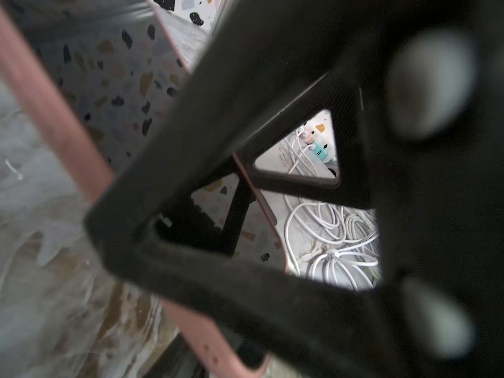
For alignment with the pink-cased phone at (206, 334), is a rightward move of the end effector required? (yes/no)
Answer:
No
